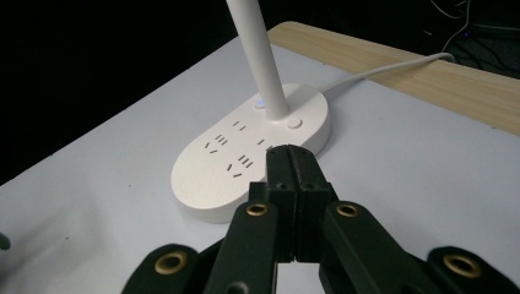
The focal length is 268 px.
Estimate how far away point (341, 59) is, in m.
0.384
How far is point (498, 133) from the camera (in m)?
0.222
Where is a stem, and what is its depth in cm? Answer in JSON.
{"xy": [257, 55], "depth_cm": 21.8}
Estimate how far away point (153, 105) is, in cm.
42.4
